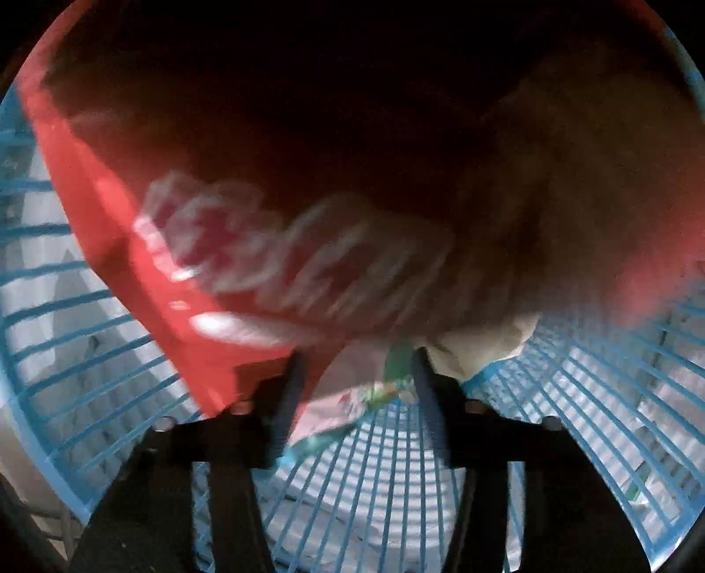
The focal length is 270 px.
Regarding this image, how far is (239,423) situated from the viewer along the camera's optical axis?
6.1 centimetres

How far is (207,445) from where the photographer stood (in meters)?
0.052

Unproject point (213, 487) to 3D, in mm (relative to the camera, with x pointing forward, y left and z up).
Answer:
(41, 32, -44)

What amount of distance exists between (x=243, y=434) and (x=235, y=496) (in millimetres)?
21

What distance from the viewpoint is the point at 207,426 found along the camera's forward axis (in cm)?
5.9

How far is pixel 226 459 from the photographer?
0.049 m

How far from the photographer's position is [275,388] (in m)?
0.086

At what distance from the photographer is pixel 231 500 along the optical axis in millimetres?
38

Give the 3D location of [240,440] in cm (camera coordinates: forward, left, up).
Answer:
(5.6, 3.1, -3.8)

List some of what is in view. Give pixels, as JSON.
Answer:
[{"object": "blue plastic lattice basket", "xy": [66, 361]}]

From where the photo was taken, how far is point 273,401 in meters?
0.078

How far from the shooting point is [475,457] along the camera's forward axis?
0.054m
